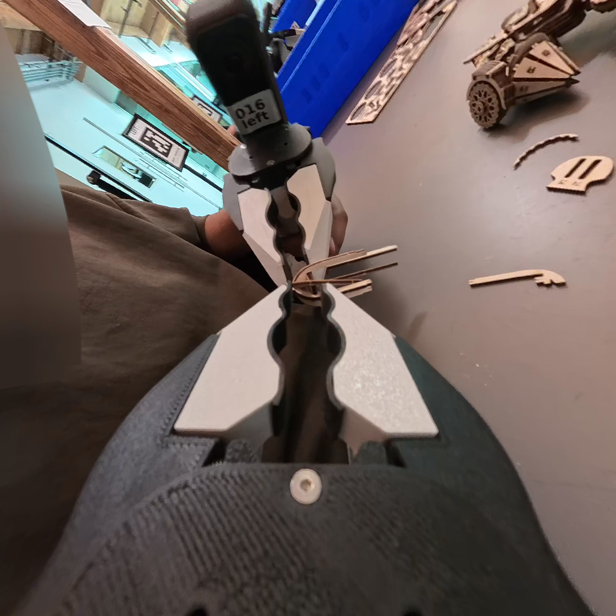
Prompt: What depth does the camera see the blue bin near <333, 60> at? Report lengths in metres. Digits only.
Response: 0.450

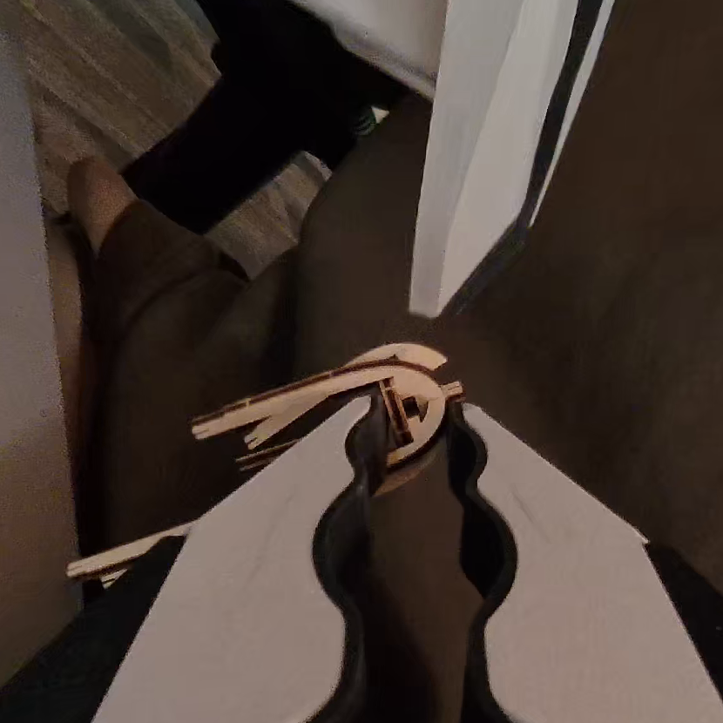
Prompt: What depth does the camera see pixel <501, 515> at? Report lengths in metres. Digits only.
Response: 0.095

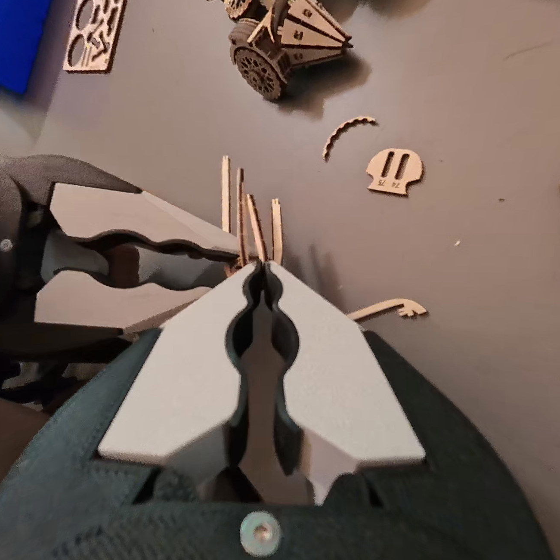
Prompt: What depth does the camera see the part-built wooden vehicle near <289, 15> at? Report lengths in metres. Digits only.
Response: 0.186

